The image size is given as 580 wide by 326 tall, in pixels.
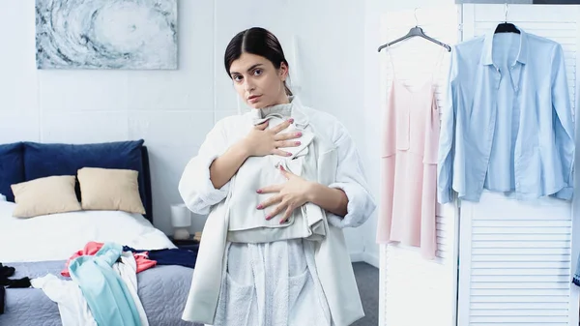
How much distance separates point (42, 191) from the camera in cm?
422

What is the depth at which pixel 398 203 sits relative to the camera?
11.8ft

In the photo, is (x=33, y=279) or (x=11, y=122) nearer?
(x=33, y=279)

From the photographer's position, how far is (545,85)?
3.24 metres

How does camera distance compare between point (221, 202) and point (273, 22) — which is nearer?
point (221, 202)

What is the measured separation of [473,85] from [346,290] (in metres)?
1.99

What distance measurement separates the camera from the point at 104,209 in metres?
4.32

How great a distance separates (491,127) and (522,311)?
0.90 m

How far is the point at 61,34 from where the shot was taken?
4.70 meters

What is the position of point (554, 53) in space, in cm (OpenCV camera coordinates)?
(121, -50, 325)

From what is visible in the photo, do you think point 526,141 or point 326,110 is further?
point 326,110

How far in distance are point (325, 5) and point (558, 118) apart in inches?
96.7

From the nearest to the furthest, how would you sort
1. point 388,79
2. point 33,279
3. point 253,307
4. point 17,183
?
point 253,307 < point 33,279 < point 388,79 < point 17,183

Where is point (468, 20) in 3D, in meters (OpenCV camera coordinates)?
(0.84, -0.67, 3.34)

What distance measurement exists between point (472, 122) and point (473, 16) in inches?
19.7

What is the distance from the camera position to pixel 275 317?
60.9 inches

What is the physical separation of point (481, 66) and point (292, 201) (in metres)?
2.04

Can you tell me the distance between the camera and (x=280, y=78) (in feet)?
5.39

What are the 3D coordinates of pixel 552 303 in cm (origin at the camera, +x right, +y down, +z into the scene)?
(125, 67, 338)

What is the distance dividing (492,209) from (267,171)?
6.69ft

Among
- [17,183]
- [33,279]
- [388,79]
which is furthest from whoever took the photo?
[17,183]

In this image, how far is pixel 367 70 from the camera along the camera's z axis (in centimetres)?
542

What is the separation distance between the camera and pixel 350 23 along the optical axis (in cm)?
539
